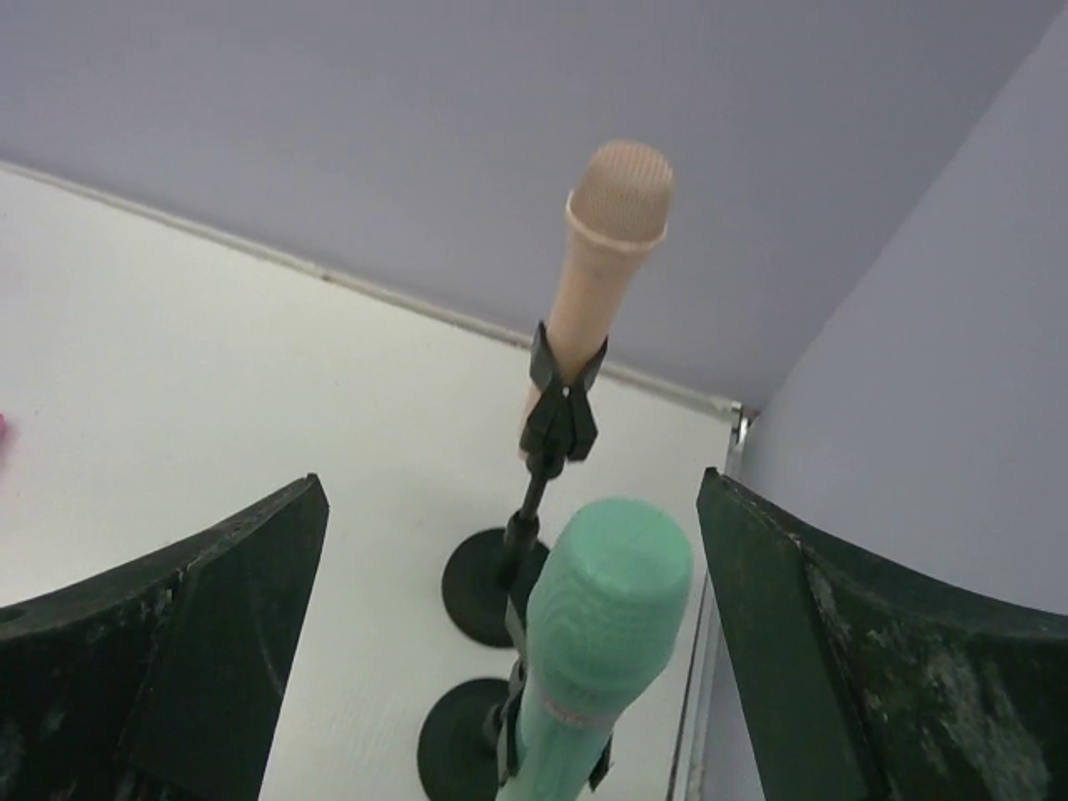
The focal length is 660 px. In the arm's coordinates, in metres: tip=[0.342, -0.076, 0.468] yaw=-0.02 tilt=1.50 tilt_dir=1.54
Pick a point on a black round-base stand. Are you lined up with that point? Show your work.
Black round-base stand: at (458, 750)
Going straight down, the gripper lands at: (440, 761)
Gap right in the picture ≈ 0.013 m
Gap up in the picture ≈ 0.008 m
Picture right, in the arm's axes = (cos(yaw), sin(yaw)) = (cos(-0.02), sin(-0.02)) = (1.000, -0.020)
Picture up, in the arm's axes = (-sin(yaw), cos(yaw)) = (0.020, 1.000)
Move = gap right × picture right + gap up × picture up = 0.013 × (1.000, -0.020) + 0.008 × (0.020, 1.000) = (0.013, 0.008) m
Target = tip + move = (0.342, -0.076) + (0.013, 0.008) = (0.355, -0.068) m
Distance to move = √(0.013² + 0.008²) = 0.015 m
Lined up (within 0.02 m)? 0.015 < 0.02, so yes
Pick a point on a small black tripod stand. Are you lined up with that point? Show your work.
Small black tripod stand: at (558, 438)
Going straight down, the gripper lands at: (440, 761)
Gap right in the picture ≈ 0.043 m
Gap up in the picture ≈ 0.120 m
Picture right, in the arm's axes = (cos(yaw), sin(yaw)) = (cos(-0.02), sin(-0.02)) = (1.000, -0.020)
Picture up, in the arm's axes = (-sin(yaw), cos(yaw)) = (0.020, 1.000)
Move = gap right × picture right + gap up × picture up = 0.043 × (1.000, -0.020) + 0.120 × (0.020, 1.000) = (0.045, 0.119) m
Target = tip + move = (0.342, -0.076) + (0.045, 0.119) = (0.387, 0.043) m
Distance to move = √(0.045² + 0.119²) = 0.127 m
Lined up (within 0.02 m)? 0.127 ≥ 0.02, so no
